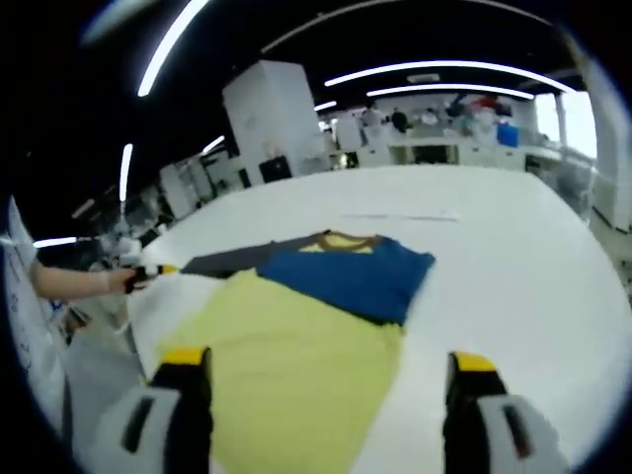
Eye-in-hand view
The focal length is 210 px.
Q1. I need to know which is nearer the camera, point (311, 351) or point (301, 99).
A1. Point (311, 351).

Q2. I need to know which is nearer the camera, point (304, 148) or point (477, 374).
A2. Point (477, 374).

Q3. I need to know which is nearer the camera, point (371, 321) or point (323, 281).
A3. Point (371, 321).

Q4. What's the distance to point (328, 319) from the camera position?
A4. 10.3 inches.

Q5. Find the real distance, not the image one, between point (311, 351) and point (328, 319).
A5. 2.0 inches.

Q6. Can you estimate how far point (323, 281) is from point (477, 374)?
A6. 10.7 inches.

